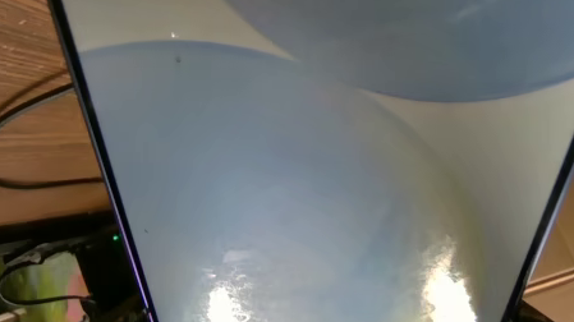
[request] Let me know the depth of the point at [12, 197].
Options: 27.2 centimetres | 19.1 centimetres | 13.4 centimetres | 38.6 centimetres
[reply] 38.6 centimetres
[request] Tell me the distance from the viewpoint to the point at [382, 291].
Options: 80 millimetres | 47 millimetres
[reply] 80 millimetres
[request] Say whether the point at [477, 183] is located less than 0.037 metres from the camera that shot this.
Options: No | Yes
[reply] No
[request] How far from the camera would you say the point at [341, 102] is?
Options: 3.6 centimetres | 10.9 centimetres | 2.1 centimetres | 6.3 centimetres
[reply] 6.3 centimetres
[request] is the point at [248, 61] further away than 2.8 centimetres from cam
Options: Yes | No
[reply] Yes
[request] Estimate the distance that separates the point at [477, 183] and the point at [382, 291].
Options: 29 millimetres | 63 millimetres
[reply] 29 millimetres
